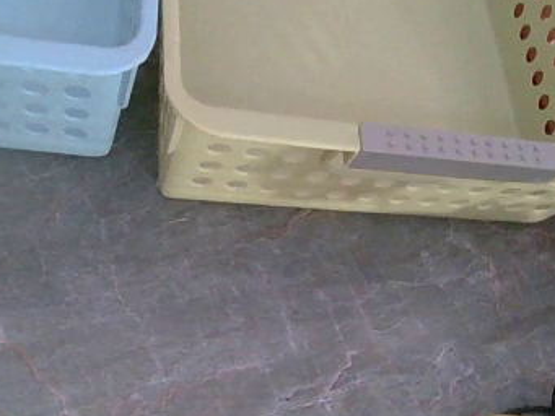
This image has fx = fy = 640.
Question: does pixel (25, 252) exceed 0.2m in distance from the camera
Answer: yes

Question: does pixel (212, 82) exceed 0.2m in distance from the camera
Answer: yes

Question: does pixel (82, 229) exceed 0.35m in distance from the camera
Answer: no

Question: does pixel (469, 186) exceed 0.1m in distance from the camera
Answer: yes

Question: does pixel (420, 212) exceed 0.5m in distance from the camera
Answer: no

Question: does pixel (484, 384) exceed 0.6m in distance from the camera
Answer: no

